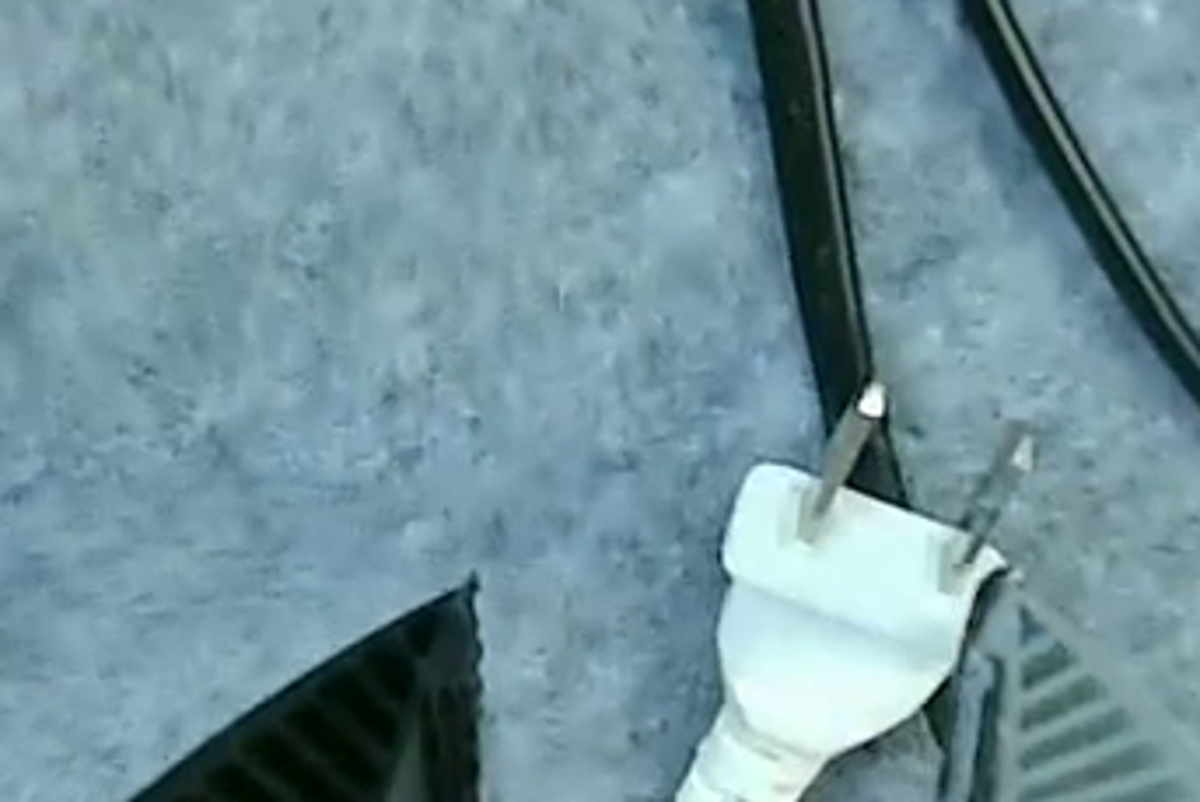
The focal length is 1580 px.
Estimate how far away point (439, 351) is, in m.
0.15
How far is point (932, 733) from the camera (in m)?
0.16
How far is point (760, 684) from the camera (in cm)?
14.3
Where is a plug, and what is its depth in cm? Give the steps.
Location: (851, 597)
Endpoints: (725, 547), (892, 725)
Span in the image = √((892 − 725)² + (725 − 547)²) = 244 px
True span ≈ 2.2 cm
Distance = focal length × true span / span in the image = 1580 × 2.2 / 244 = 14.2 cm
